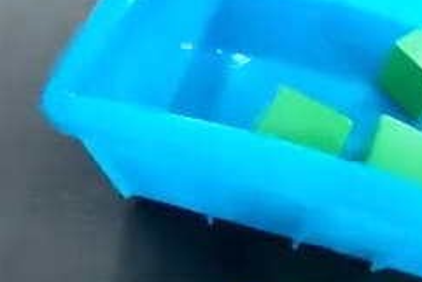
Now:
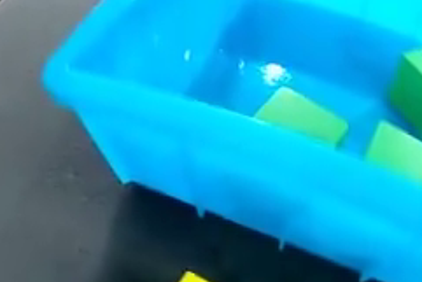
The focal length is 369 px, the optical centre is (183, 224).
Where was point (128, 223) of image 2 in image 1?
[137, 238]
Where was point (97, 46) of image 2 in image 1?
[95, 68]
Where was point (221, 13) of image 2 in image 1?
[202, 9]
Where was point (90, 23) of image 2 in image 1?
[83, 43]
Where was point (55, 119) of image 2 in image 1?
[40, 137]
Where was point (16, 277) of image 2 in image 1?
out of view
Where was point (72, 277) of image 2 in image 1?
out of view
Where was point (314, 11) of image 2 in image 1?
out of view
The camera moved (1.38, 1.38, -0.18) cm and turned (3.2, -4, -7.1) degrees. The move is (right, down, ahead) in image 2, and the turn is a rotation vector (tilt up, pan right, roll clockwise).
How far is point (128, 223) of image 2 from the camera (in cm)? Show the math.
Match in image 1: (137, 238)
Lens distortion: small
Corrected for the turn = (137, 238) rotated by (-3.2, 4, 7.1) degrees = (160, 254)
Parallax in x = 160 − 128 = 32 px
Pixels from centre = 160 − 183 = -23 px
Depth = (focal length × move right − pixels from centre × move ahead) / parallax = (369 × 1.38 − (-23) × (-0.18)) / 32 = (509.22 − 4.14) / 32 = 505.08 / 32 = 15.8 cm
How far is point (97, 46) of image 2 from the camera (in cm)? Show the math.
Match in image 1: (95, 68)
Lens distortion: too large to triangulate
Estimated depth ≈ 10.2 cm
